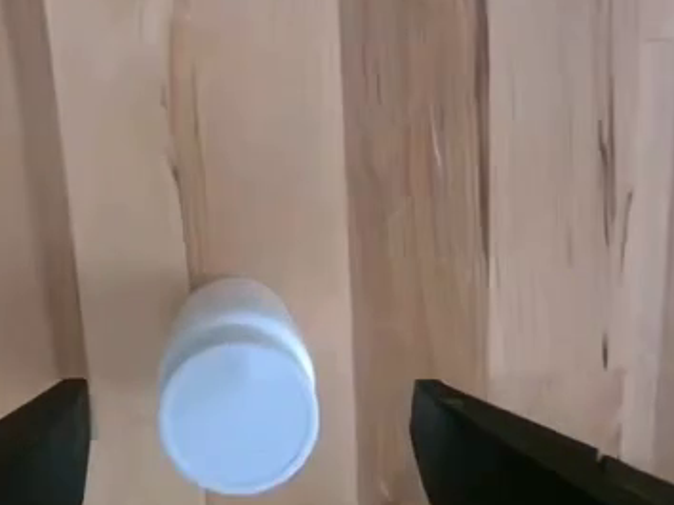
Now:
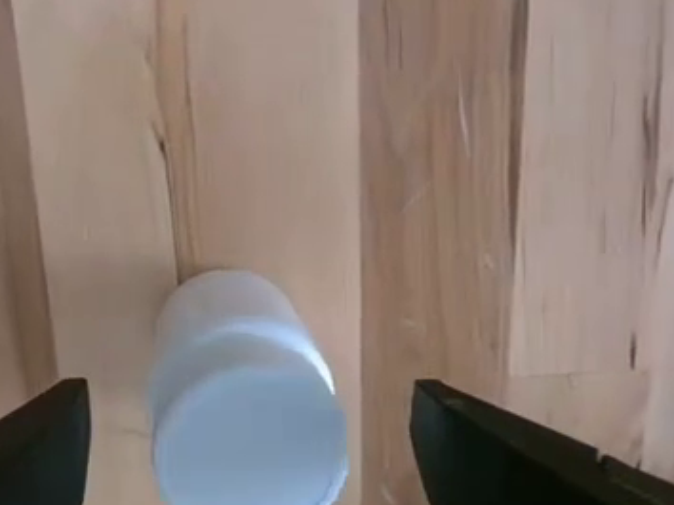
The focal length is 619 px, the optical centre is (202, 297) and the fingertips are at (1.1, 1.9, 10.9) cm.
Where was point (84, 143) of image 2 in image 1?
[111, 173]
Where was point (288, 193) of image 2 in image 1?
[284, 212]
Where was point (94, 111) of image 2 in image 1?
[119, 146]
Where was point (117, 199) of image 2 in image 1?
[138, 219]
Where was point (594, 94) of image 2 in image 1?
[553, 121]
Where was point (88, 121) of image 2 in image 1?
[114, 154]
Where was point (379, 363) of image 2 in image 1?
[370, 363]
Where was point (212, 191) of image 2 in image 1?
[218, 212]
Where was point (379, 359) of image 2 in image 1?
[370, 359]
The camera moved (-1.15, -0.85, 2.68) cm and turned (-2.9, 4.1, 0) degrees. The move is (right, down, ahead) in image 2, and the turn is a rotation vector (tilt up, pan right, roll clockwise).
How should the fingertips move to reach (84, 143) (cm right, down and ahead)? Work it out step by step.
Match in image 1: (111, 173)
Lens distortion: small
Without the rotation = (111, 173) rotated by (2.9, -4.1, 0) degrees = (64, 138)
Disparity in x = 64 - 84 = -20 px
Pixels from centre = 64 - 202 = -138 px
Depth = (focal length * move right - pixels from centre * move ahead) / disparity = (619 * (-1.15) - (-138) * 2.68) / (-20) = (-711.85 - (-369.84)) / (-20) = -342.01 / (-20) = 17.1 cm
Right of the camera = (x - centre x) * depth / focal length = (84 - 202) * 17.1 / 619 = -3.3 cm
Down from the camera = (y - centre y) * depth / focal length = (143 - 297) * 17.1 / 619 = -4.3 cm
Offset = (right, down, depth) - fingertips = (-3.3, -4.3, 17.1) - (1.1, 1.9, 10.9) = (-4.4, -6.2, 6.2) cm
Between the fingers? no
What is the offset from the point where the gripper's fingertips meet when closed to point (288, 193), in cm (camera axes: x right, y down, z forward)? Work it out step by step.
Match in image 1: (284, 212)
Lens distortion: small
Without the rotation = (284, 212) rotated by (2.9, -4.1, 0) degrees = (240, 181)
Disparity in x = 240 - 288 = -48 px
Pixels from centre = 240 - 202 = 38 px
Depth = (focal length * move right - pixels from centre * move ahead) / disparity = (619 * (-1.15) - 38 * 2.68) / (-48) = (-711.85 - 101.84) / (-48) = -813.69 / (-48) = 17.0 cm
Right of the camera = (x - centre x) * depth / focal length = (288 - 202) * 17.0 / 619 = 2.4 cm
Down from the camera = (y - centre y) * depth / focal length = (193 - 297) * 17.0 / 619 = -2.9 cm
Offset = (right, down, depth) - fingertips = (2.4, -2.9, 17.0) - (1.1, 1.9, 10.9) = (1.3, -4.8, 6.1) cm
Between the fingers? no
